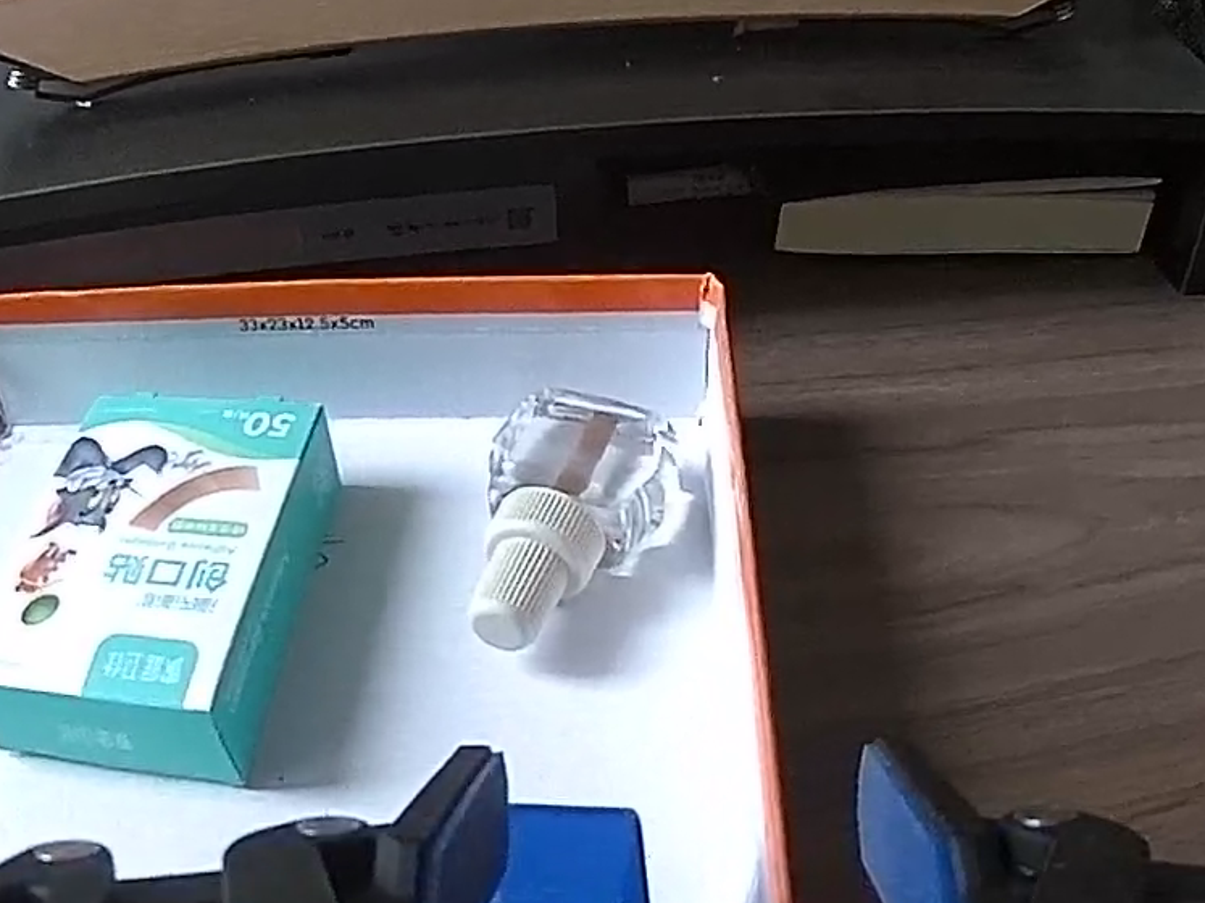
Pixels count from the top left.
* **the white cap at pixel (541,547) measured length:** 40 mm
